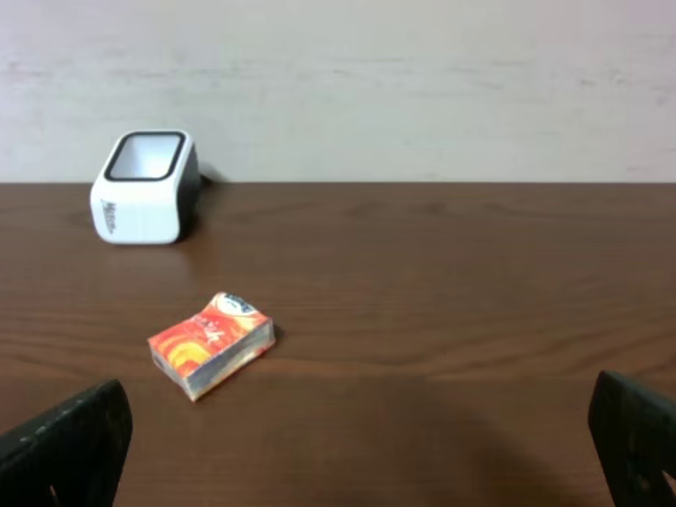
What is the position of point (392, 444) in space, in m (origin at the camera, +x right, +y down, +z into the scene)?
(0.032, 0.113, 0.268)

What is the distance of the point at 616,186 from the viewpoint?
572mm

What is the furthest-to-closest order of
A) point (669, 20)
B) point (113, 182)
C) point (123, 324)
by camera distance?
point (669, 20)
point (113, 182)
point (123, 324)

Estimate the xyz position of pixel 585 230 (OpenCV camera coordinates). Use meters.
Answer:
(0.265, -0.025, 0.478)

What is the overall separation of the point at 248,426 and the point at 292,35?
0.419m

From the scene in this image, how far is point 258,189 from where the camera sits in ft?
1.912

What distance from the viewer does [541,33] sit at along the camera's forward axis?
498 millimetres

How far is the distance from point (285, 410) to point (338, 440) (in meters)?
0.041

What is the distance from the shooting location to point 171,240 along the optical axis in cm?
46.8

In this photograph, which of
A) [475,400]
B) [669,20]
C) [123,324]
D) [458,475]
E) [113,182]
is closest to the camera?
[458,475]

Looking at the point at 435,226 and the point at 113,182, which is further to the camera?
the point at 435,226

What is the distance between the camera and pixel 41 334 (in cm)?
36.0

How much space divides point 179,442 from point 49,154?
489 mm

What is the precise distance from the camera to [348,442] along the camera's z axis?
0.270 metres

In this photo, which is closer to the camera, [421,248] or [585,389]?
[585,389]

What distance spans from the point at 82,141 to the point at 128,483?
0.477 meters

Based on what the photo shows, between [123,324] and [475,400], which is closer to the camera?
[475,400]

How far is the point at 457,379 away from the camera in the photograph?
309mm

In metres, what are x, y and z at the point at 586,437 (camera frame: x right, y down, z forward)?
(0.149, 0.110, 0.267)

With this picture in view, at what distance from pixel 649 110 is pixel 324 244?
428 millimetres

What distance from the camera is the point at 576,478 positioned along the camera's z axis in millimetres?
246

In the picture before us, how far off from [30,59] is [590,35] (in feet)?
2.106

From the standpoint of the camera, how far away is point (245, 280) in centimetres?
41.6
